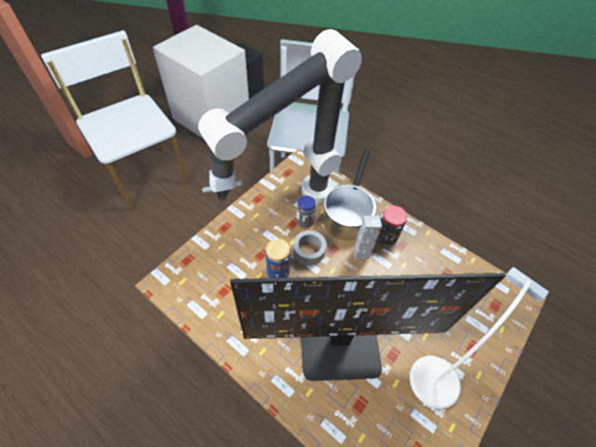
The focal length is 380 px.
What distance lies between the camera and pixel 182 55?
2.376 metres

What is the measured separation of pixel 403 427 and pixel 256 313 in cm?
51.1

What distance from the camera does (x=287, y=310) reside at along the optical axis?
817 mm

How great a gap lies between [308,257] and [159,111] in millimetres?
1558

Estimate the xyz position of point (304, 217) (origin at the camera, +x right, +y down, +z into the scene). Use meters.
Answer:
(0.023, -0.020, 1.255)

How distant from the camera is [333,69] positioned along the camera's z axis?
93.5 cm

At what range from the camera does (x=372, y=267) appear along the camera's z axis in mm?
1236

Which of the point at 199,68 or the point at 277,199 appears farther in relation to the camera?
the point at 199,68

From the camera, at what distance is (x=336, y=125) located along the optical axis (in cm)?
113.2

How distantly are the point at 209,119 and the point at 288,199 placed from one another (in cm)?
49.8

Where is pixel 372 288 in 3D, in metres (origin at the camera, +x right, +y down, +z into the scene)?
(0.145, 0.127, 0.742)

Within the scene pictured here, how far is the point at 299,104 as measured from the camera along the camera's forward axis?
232.7 centimetres

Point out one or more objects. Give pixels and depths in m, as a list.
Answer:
- monitor [354, 314]: 0.853 m
- jar [277, 259]: 1.077 m
- pot [347, 207]: 1.369 m

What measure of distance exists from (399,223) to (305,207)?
0.300 meters

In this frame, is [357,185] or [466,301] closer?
[466,301]

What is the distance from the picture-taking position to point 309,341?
1080mm

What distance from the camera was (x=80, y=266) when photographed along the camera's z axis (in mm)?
2149

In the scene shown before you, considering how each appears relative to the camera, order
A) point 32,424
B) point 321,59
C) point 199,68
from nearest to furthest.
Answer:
1. point 321,59
2. point 32,424
3. point 199,68
